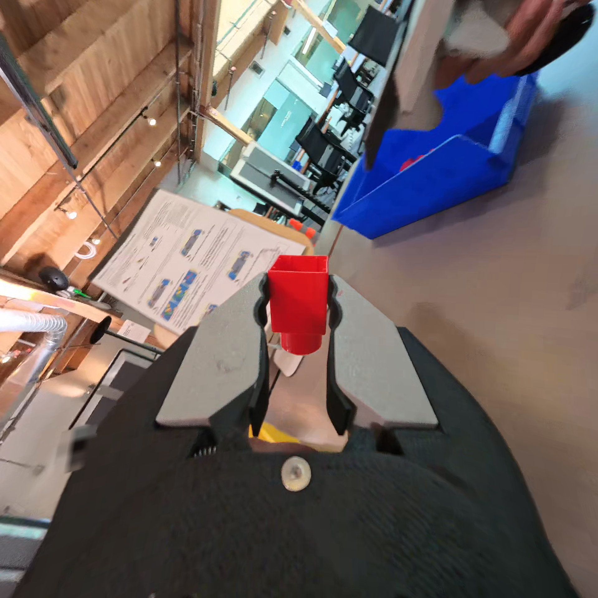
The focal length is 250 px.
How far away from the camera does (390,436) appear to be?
0.06m

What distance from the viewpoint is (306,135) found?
2.87 metres

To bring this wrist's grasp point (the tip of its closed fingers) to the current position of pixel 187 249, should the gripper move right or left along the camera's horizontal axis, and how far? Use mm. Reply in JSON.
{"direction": "left", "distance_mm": 253}

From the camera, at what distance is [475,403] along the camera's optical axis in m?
0.07

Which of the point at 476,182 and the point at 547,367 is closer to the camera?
the point at 547,367

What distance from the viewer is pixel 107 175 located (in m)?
4.54

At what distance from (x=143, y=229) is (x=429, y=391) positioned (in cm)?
72.2

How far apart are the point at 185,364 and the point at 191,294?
49.6cm

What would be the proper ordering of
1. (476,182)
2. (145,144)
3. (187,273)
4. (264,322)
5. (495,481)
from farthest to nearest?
(145,144) > (187,273) > (476,182) > (264,322) > (495,481)

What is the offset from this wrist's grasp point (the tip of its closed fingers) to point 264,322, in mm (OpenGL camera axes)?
(-15, -25, 42)

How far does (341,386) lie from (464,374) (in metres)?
0.23

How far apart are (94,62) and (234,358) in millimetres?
4865

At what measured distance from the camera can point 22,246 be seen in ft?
11.81

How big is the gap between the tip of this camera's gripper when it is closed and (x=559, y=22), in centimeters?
25.8

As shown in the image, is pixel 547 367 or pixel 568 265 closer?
pixel 547 367

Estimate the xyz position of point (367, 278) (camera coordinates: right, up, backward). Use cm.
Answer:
(13.4, 4.1, -49.4)

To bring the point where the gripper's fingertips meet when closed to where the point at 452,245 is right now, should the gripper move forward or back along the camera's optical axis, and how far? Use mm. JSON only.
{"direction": "forward", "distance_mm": 192}

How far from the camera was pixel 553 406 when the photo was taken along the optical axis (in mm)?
183

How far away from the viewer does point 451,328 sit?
284 millimetres

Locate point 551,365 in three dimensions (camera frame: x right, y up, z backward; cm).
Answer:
(19.6, -5.1, -19.5)

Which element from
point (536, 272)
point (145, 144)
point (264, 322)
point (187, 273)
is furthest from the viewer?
point (145, 144)

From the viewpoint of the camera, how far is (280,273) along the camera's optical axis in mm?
130

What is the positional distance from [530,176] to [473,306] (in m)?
0.17

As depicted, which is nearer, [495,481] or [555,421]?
[495,481]

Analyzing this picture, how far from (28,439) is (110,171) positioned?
17.411 ft

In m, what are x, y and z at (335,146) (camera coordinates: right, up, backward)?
(0.461, 1.936, -3.187)

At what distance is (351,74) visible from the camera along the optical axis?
3.36 meters
